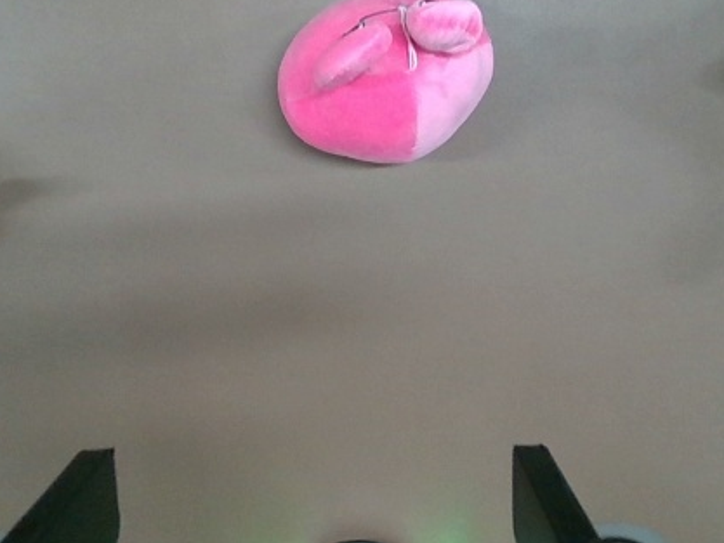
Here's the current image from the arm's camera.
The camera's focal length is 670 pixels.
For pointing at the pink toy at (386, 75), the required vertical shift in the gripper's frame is up.
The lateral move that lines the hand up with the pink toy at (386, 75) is 4cm right.
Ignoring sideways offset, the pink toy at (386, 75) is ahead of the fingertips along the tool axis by 40cm.
